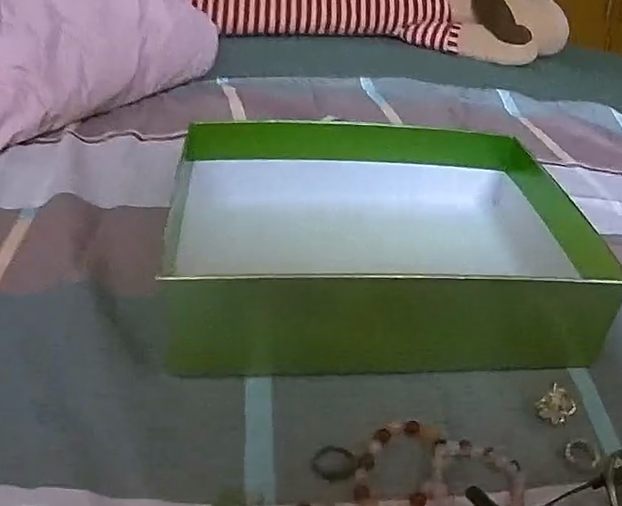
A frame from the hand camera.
What's the z-distance of the gold charm located at (556, 405) from the camera? Use m. Answer: 0.294 m.
Point (576, 67) is less than 0.7 m from camera, true? Answer: No.
What is the distance between the camera and point (456, 245)? Use m. Answer: 0.434 m.
Compute the depth of the green box located at (392, 257) in camera coordinates. Use m. Answer: 0.412 m.
